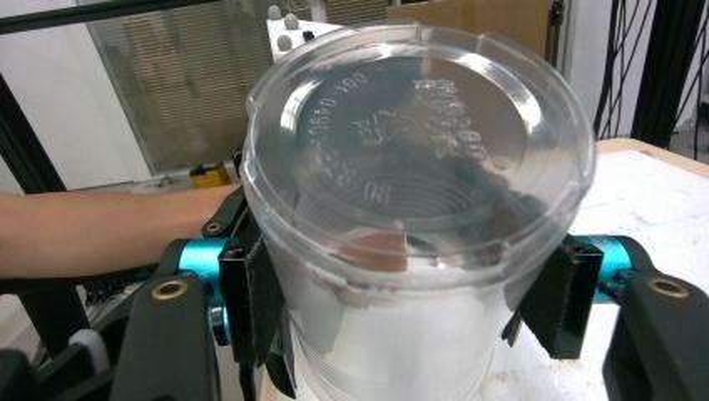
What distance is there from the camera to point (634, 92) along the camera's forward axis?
1256 millimetres

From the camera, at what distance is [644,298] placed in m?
0.062

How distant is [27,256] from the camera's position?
1.081 feet

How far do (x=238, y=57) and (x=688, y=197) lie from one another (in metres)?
2.279

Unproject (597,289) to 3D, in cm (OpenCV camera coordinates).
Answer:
(5.4, 2.0, 8.0)

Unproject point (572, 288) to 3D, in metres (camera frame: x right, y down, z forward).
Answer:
(0.047, 0.019, 0.077)

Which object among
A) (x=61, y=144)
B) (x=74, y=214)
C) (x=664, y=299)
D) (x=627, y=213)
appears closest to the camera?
(x=664, y=299)

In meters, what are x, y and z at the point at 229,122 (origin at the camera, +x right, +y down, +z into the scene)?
(-0.814, -0.520, 2.396)

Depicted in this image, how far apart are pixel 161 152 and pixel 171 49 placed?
2.232ft

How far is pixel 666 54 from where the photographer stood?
1.005 metres

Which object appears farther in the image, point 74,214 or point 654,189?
point 654,189

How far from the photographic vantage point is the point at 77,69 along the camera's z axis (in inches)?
84.20

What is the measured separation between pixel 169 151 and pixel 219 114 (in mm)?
440

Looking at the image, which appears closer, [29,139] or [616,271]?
[616,271]

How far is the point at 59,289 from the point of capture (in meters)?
0.417

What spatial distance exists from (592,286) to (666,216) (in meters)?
0.402

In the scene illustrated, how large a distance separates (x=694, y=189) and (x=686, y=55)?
0.878m

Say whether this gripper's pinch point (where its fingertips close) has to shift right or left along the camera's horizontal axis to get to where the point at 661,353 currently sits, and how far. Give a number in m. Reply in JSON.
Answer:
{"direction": "right", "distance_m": 0.036}

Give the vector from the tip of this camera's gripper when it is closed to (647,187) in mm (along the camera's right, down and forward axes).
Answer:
(340, -24, 314)

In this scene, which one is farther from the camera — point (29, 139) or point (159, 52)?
point (159, 52)

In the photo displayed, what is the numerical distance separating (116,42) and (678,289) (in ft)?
8.711

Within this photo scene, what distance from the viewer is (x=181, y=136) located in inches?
94.29

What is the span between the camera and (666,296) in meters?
0.063

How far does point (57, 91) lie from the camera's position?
7.129ft

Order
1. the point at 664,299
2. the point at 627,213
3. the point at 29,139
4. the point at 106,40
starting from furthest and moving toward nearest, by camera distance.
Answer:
the point at 106,40, the point at 29,139, the point at 627,213, the point at 664,299

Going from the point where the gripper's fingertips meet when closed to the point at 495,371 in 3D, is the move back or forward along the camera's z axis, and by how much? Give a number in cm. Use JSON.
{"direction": "forward", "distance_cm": 13.7}

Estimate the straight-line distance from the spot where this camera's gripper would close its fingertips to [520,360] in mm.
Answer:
207
